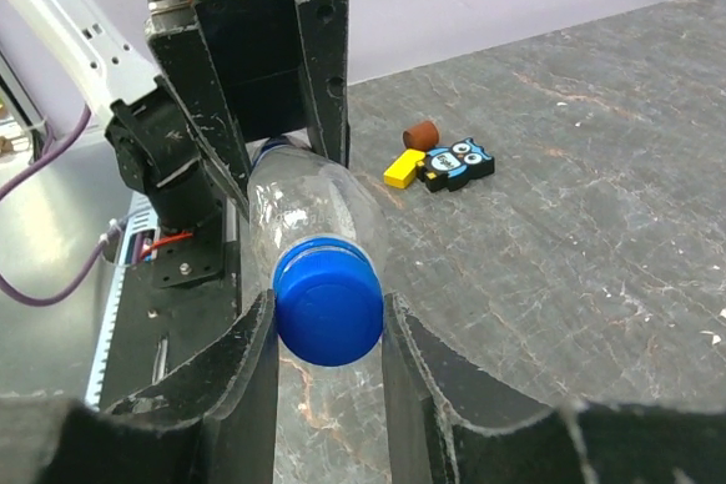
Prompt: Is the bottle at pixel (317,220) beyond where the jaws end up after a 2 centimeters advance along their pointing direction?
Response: Yes.

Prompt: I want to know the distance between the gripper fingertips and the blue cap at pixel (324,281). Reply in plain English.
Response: Straight-line range from the fingertips to the blue cap at pixel (324,281): 1.5 centimeters.

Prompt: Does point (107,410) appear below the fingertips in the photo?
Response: Yes.

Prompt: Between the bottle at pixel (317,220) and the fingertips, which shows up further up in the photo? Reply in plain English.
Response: The bottle at pixel (317,220) is further up in the photo.

